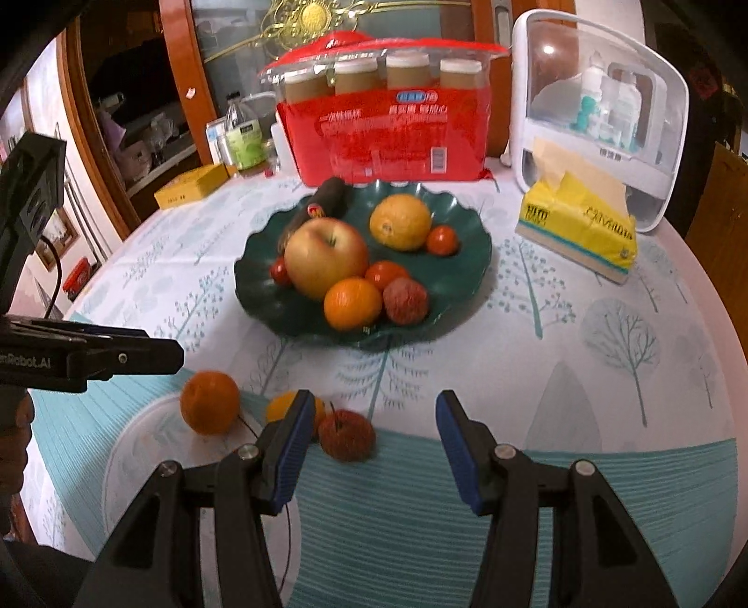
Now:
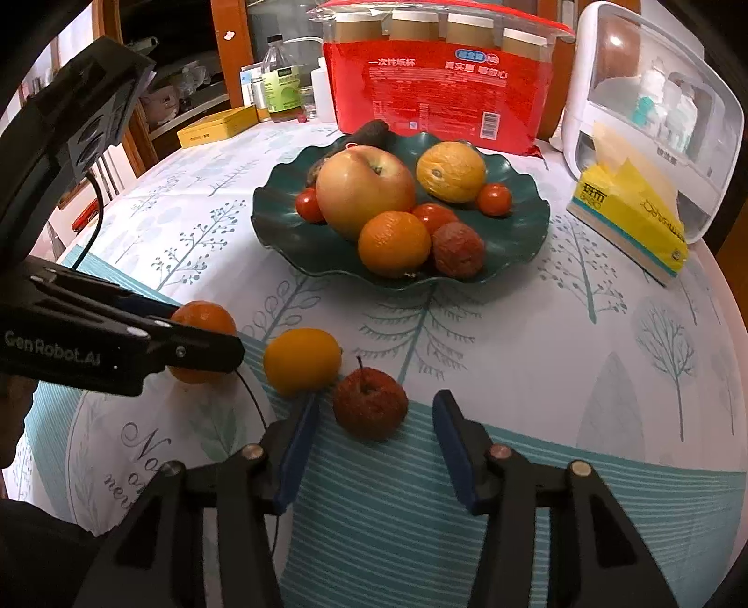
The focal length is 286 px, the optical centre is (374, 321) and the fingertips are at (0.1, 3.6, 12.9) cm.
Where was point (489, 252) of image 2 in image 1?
[435, 296]
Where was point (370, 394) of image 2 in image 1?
[343, 428]
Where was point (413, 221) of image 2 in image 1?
[364, 287]
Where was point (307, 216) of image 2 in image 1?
[282, 283]
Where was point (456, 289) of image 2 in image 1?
[410, 332]
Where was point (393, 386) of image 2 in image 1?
[361, 421]
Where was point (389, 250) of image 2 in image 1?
[347, 314]
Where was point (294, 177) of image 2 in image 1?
[267, 243]
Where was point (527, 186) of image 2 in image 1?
[470, 222]
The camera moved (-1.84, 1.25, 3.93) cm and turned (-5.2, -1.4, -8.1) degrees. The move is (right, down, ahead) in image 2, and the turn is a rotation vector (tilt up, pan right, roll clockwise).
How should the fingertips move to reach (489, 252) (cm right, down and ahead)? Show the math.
Match in image 1: (435, 296)
Lens distortion: too large to triangulate
Depth ≈ 17.3 cm
Right of the camera ≈ 7.5 cm
Down from the camera ≈ -4.5 cm
Offset = (right, down, depth) − fingertips = (7.5, -4.5, 17.3) − (0.1, 3.6, 12.9) = (7.4, -8.1, 4.4) cm
Is that point where the fingertips would close? no
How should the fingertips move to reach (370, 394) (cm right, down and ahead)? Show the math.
Match in image 1: (343, 428)
Lens distortion: too large to triangulate
Depth ≈ 10.9 cm
Right of the camera = (x − centre x) × depth ÷ focal length = (370 − 374) × 10.9 ÷ 286 = -0.2 cm
Down from the camera = (y − centre y) × depth ÷ focal length = (394 − 321) × 10.9 ÷ 286 = 2.8 cm
Offset = (right, down, depth) − fingertips = (-0.2, 2.8, 10.9) − (0.1, 3.6, 12.9) = (-0.3, -0.8, -2.0) cm
Is that point where the fingertips would close? maybe
